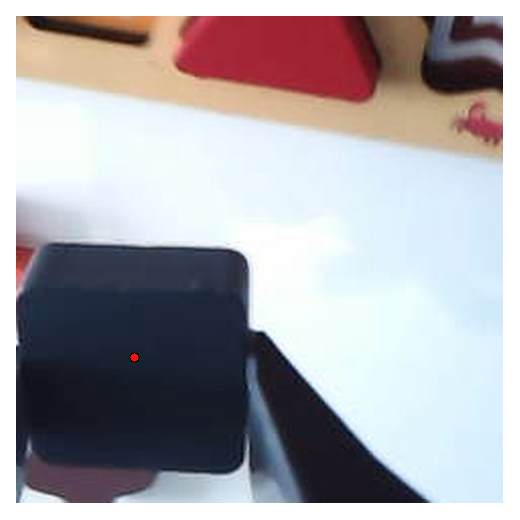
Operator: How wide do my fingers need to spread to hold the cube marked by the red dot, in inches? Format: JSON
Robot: {"value_in": 1.2}
